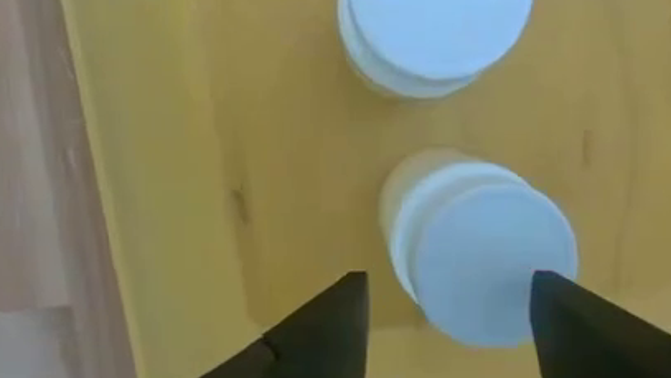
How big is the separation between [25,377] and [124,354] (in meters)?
0.034

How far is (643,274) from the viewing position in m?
0.186

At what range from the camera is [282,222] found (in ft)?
0.607

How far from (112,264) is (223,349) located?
0.154 ft

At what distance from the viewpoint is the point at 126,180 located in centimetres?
18.4

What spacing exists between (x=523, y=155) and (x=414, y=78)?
8.8 centimetres

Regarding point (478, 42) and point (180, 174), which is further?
point (180, 174)

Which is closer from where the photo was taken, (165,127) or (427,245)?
(427,245)

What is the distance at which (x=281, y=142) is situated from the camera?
18.1 cm

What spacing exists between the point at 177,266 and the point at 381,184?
7.5cm

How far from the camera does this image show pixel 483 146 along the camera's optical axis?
0.180 m

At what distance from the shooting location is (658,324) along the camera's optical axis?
0.187 meters

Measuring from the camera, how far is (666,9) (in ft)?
0.567

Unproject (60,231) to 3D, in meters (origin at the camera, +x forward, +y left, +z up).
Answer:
(0.187, 0.090, -0.014)

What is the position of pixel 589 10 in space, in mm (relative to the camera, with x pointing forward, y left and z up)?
(173, -86, 61)

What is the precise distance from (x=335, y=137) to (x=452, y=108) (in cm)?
4.1

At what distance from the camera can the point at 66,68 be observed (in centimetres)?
17.9

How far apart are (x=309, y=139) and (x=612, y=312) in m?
0.119

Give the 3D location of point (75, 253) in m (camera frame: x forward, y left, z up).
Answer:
(0.188, 0.086, -0.022)

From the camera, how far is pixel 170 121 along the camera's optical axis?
7.12 inches

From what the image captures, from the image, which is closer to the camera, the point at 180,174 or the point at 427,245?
the point at 427,245
